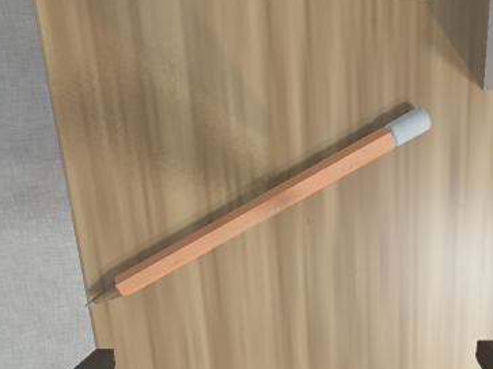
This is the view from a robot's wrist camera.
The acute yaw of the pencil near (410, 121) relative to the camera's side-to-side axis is 29 deg.
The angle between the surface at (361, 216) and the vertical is 90 deg.
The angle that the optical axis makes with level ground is 81 deg.
